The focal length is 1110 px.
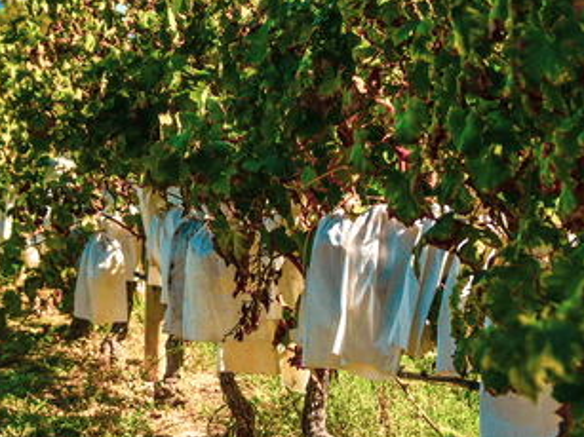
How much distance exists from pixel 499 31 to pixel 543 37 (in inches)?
9.4

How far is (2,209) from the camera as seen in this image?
28.1 ft

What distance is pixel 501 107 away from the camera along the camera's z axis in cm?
271

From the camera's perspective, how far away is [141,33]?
5.64 metres

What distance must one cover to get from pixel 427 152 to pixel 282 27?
0.77 metres

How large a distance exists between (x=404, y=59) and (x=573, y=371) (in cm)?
253

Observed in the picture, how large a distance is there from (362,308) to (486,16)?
158 cm

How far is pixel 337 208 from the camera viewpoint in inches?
163

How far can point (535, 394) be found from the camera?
1.43m

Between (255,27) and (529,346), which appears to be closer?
(529,346)

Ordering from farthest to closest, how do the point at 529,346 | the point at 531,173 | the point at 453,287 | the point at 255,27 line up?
the point at 255,27 → the point at 453,287 → the point at 531,173 → the point at 529,346

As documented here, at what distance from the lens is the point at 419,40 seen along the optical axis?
3168mm

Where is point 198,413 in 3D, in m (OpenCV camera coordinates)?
(-0.60, 1.23, 7.08)

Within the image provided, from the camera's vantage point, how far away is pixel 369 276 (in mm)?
3891

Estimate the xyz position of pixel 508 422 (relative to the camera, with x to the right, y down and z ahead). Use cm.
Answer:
(56, 53, 299)

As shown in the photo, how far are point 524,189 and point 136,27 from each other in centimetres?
337

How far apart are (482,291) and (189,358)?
582cm

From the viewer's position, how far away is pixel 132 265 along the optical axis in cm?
675

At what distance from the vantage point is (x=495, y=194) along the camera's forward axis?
10.3ft

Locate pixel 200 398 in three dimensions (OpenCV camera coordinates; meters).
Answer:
(-0.61, 1.19, 7.44)

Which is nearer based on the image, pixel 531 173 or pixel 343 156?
pixel 531 173

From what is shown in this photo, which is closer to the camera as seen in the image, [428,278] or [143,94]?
[428,278]

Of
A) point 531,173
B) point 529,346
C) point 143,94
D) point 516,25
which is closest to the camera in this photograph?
point 529,346
